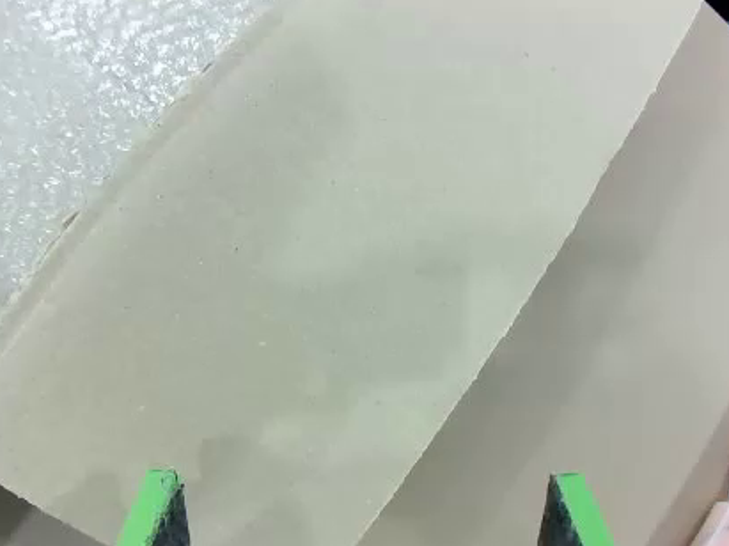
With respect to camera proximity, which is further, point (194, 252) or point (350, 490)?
point (350, 490)

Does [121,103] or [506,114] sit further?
[121,103]

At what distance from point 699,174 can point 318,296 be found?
0.719ft

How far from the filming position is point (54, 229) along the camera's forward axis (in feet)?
0.740

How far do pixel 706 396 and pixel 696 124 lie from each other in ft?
0.447

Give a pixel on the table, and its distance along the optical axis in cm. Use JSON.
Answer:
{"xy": [651, 257], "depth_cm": 27.6}

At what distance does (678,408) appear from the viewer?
268 mm

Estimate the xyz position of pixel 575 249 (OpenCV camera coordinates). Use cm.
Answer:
(9.2, -1.1, 27.0)

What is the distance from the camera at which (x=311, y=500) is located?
18.6cm

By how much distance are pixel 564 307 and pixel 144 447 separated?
7.17 inches

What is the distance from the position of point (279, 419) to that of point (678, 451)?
0.645 ft

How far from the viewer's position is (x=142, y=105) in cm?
23.9

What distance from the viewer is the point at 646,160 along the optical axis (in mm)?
283

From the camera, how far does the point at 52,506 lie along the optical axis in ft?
0.468

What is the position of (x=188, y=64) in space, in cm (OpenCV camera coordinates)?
(-7.1, -8.4, 24.4)

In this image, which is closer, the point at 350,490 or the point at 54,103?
the point at 350,490

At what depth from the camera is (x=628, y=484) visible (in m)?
0.259

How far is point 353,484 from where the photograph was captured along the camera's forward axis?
0.633 feet
